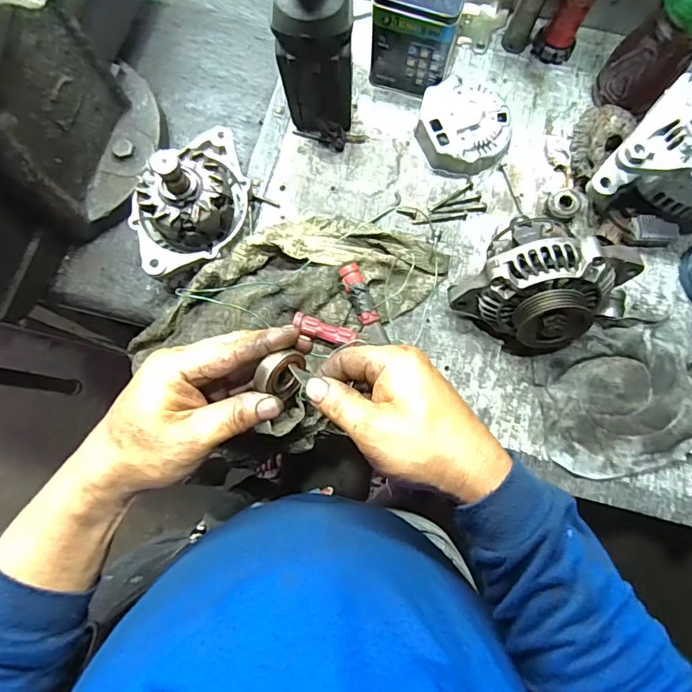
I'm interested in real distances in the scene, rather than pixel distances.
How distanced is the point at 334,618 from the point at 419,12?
536mm

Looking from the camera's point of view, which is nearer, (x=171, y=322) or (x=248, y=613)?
(x=248, y=613)

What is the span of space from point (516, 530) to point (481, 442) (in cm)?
5.2

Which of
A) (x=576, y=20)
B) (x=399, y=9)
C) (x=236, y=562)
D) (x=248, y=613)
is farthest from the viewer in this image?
(x=576, y=20)

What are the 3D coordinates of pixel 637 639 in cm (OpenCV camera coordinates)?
(16.9, 16.8, 27.7)

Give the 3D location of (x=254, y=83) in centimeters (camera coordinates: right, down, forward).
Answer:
(-12.2, -35.4, 61.0)

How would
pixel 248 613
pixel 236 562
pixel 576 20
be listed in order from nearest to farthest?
pixel 248 613
pixel 236 562
pixel 576 20

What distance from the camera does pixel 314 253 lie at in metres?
0.53

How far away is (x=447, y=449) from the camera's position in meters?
0.28

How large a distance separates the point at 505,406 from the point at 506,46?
458mm

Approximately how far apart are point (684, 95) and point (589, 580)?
0.45 m

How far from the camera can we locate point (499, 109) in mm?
532

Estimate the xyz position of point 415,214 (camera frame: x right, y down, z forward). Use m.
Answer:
(0.083, -0.157, 0.539)

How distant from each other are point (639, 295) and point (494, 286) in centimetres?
20.6

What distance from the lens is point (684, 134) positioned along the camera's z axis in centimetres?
42.2

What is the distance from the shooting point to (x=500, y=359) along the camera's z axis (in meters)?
0.51

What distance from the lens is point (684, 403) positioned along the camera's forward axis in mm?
475

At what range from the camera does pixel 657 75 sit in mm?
489

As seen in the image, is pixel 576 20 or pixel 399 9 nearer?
pixel 399 9

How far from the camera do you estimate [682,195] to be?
1.499 ft

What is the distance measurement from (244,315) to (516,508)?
31.7cm

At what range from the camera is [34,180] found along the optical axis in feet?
1.47
